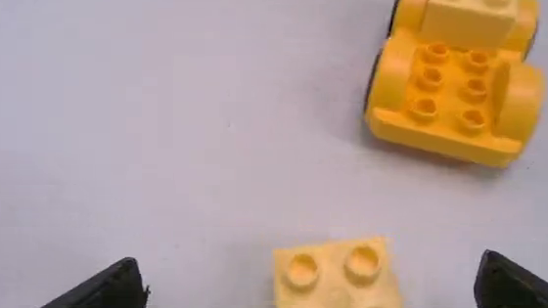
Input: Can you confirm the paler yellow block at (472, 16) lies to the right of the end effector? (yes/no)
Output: Yes
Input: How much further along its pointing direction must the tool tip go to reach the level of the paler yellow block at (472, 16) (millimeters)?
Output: 79
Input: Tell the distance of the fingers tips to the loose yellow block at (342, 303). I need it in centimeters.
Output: 1.2
